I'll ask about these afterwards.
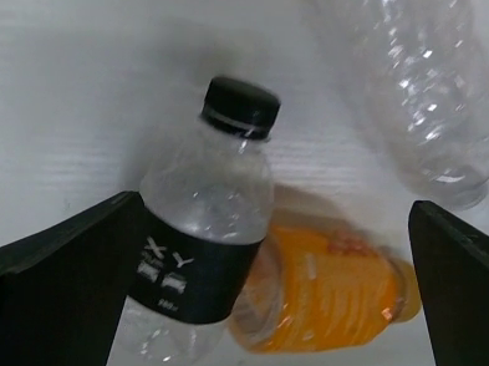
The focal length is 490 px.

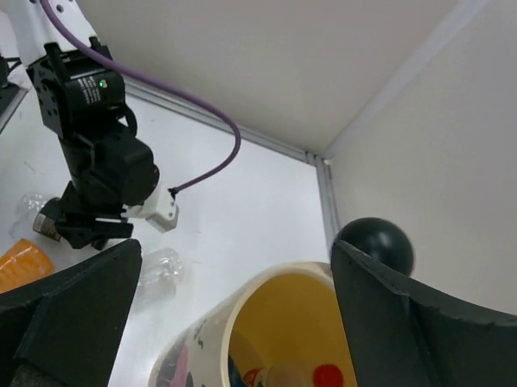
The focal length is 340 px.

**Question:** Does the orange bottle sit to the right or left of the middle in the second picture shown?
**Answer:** left

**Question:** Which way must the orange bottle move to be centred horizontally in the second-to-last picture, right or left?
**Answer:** left

